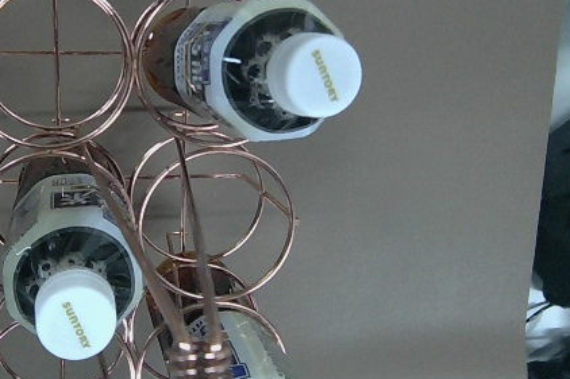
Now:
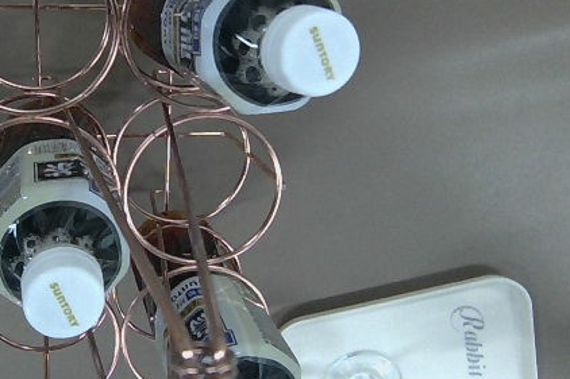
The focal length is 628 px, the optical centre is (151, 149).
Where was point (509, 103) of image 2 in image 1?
out of view
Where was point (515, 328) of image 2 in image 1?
out of view
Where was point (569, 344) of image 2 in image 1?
out of view
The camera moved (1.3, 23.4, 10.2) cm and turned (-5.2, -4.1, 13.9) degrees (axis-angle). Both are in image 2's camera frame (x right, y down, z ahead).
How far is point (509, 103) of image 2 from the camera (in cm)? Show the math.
In image 1: out of view, so can't triangulate
Depth by eye ≈ 47.6 cm
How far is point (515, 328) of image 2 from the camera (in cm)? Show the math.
In image 1: out of view, so can't triangulate
Depth by eye ≈ 52.9 cm
